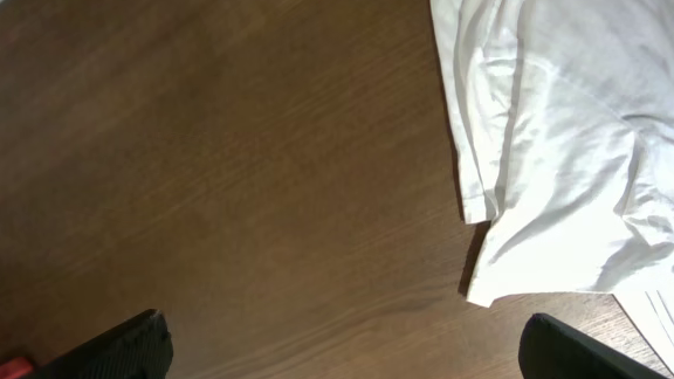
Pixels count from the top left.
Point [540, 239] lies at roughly 294 mm from the camera.
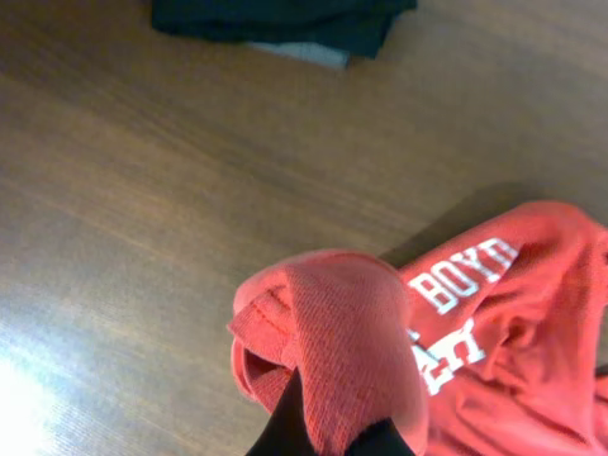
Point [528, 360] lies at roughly 357 mm from the camera.
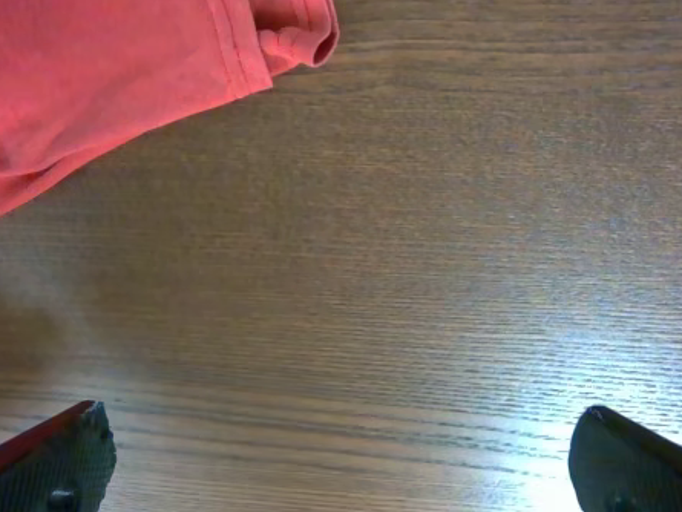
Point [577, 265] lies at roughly 201 mm from the camera.
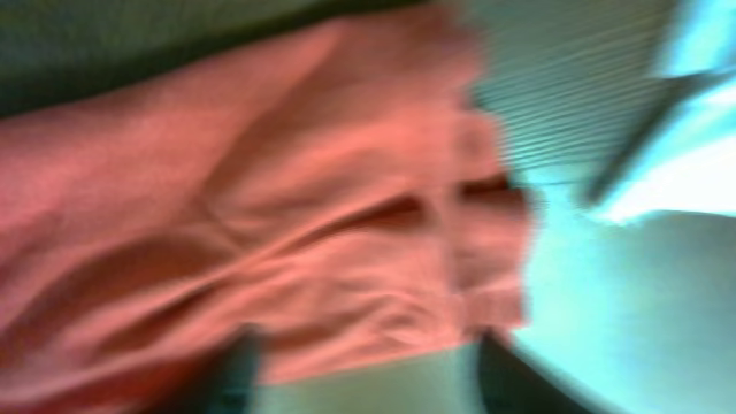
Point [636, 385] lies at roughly 265 mm from the camera.
